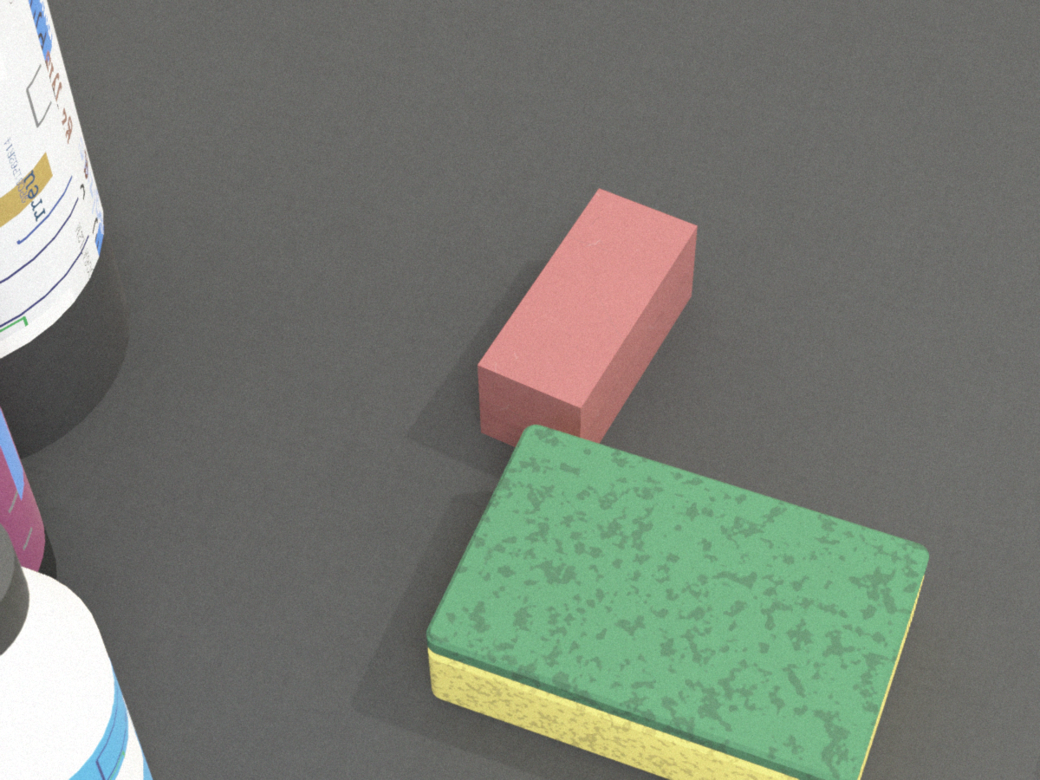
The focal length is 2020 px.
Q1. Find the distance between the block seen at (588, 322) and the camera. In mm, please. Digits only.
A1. 504

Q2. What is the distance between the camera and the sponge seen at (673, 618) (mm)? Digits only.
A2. 453

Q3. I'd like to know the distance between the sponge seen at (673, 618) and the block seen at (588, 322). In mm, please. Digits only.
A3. 87

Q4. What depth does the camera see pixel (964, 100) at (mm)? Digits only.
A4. 588

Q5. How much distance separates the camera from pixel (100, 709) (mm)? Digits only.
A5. 385

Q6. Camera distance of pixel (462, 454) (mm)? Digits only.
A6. 515

